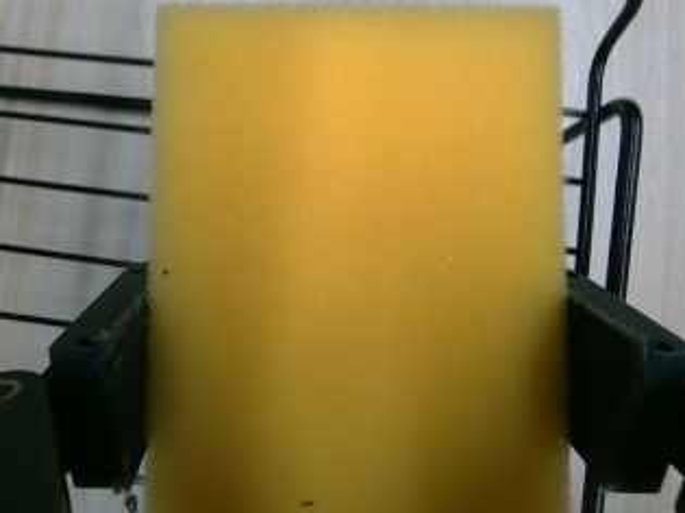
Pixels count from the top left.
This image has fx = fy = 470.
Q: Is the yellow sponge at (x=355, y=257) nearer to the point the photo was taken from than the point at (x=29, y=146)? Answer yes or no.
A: yes
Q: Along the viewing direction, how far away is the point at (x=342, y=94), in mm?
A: 72
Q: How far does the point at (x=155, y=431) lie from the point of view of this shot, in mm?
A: 75
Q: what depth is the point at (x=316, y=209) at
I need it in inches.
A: 2.8
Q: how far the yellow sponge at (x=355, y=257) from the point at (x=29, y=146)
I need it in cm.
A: 13.2
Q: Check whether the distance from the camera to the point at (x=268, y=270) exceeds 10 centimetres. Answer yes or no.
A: no
